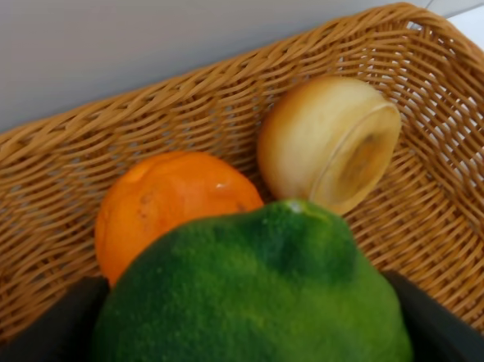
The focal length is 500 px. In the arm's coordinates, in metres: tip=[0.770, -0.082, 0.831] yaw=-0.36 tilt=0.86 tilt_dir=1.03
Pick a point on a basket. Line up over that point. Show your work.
Basket: at (34, 174)
Going straight down, the gripper lands at: (239, 289)
Error right in the picture ≈ -0.067 m
Error up in the picture ≈ 0.059 m
Picture right, in the arm's axes = (cos(yaw), sin(yaw)) = (cos(-0.36), sin(-0.36)) = (0.936, -0.352)
Picture up, in the arm's axes = (-sin(yaw), cos(yaw)) = (0.352, 0.936)
Move = error right * picture right + error up * picture up = -0.067 * (0.936, -0.352) + 0.059 * (0.352, 0.936) = (-0.042, 0.079) m
New position = tip + move = (0.770, -0.082) + (-0.042, 0.079) = (0.728, -0.003) m
Length of the move = sqrt((-0.042)^2 + 0.079^2) = 0.089 m
Lined up before the move (within 0.02 m)? 0.089 >= 0.02, so no
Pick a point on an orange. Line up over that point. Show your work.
Orange: at (168, 202)
Going straight down, the gripper lands at: (239, 289)
Error right in the picture ≈ -0.014 m
Error up in the picture ≈ 0.044 m
Picture right, in the arm's axes = (cos(yaw), sin(yaw)) = (cos(-0.36), sin(-0.36)) = (0.936, -0.352)
Picture up, in the arm's axes = (-sin(yaw), cos(yaw)) = (0.352, 0.936)
Move = error right * picture right + error up * picture up = -0.014 * (0.936, -0.352) + 0.044 * (0.352, 0.936) = (0.002, 0.046) m
New position = tip + move = (0.770, -0.082) + (0.002, 0.046) = (0.772, -0.036) m
Length of the move = sqrt(0.002^2 + 0.046^2) = 0.046 m
Lined up before the move (within 0.02 m)? 0.046 >= 0.02, so no
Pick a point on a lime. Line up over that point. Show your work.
Lime: at (254, 297)
Going straight down, the gripper lands at: (239, 289)
Error right in the picture ≈ -0.008 m, ignoring height (the point only appears right of the landing spot because of the viewpoint)
Error up in the picture ≈ -0.010 m
Picture right, in the arm's axes = (cos(yaw), sin(yaw)) = (cos(-0.36), sin(-0.36)) = (0.936, -0.352)
Picture up, in the arm's axes = (-sin(yaw), cos(yaw)) = (0.352, 0.936)
Move = error right * picture right + error up * picture up = -0.008 * (0.936, -0.352) + (-0.010) * (0.352, 0.936) = (-0.011, -0.007) m
New position = tip + move = (0.770, -0.082) + (-0.011, -0.007) = (0.759, -0.089) m
Length of the move = sqrt((-0.011)^2 + (-0.007)^2) = 0.013 m
Lined up before the move (within 0.02 m)? 0.013 < 0.02, so yes
